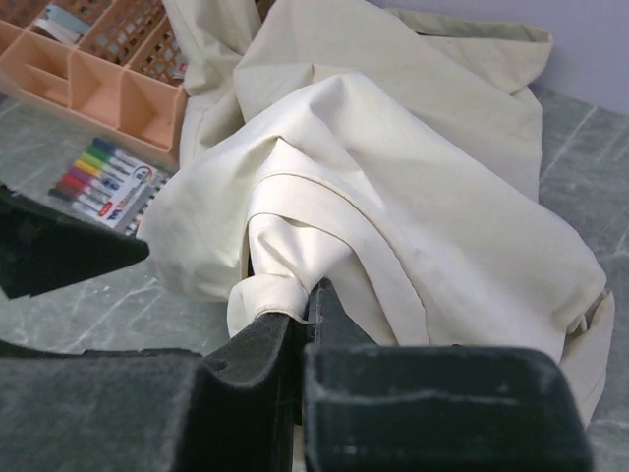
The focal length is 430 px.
Prompt: Would the spot at <85, 217> be more than 0.38 metres from the camera in this shot?
Response: yes

Prompt: Between the spot at <136, 68> and the spot at <314, 324>, which is at greater depth?
Response: the spot at <136, 68>

Prompt: How far is the spot at <566, 147> from where the picture was taken, in m?
Response: 0.542 metres

Prompt: How far from the camera would you say the spot at <455, 64> is, in m?
Response: 0.496 metres

Prompt: Find the distance between the spot at <525, 179> and the camera. [m]
Response: 0.482 metres

Prompt: The spot at <484, 152> is how far from the camera, in m?
Response: 0.487 metres

